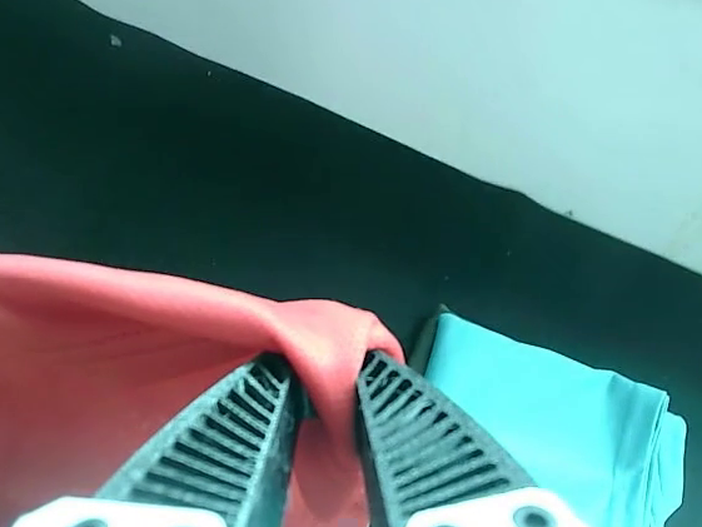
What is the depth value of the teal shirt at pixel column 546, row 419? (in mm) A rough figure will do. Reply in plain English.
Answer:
The teal shirt at pixel column 546, row 419 is at a depth of 393 mm.
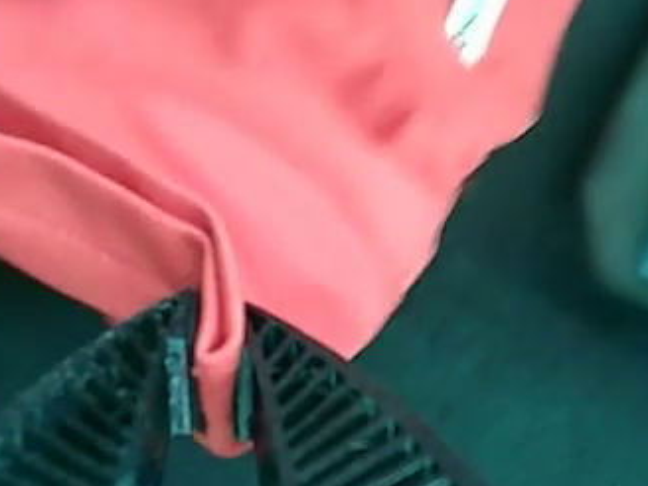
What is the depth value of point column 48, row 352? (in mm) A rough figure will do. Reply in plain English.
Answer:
Point column 48, row 352 is at a depth of 233 mm.
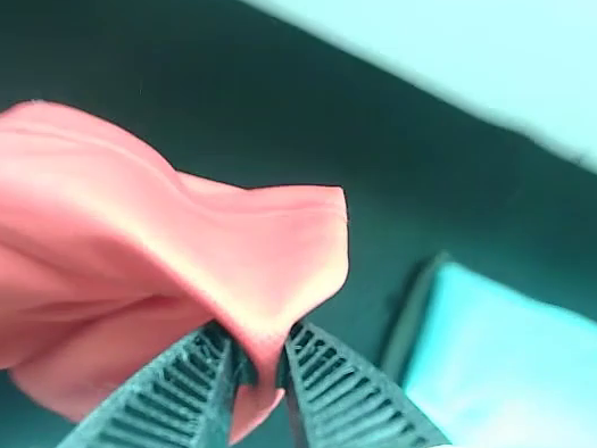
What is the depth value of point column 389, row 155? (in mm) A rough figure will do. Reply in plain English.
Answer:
Point column 389, row 155 is at a depth of 364 mm.
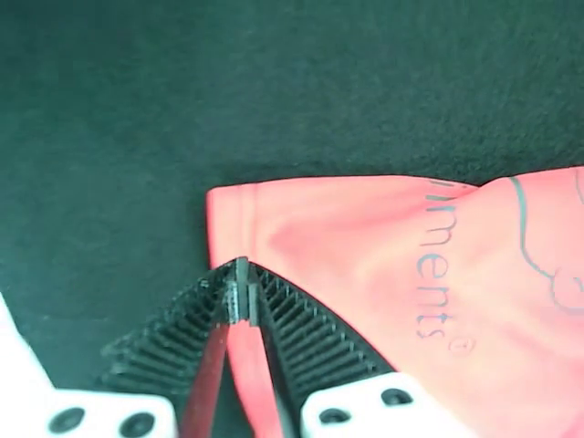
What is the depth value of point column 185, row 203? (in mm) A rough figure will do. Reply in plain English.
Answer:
Point column 185, row 203 is at a depth of 172 mm.
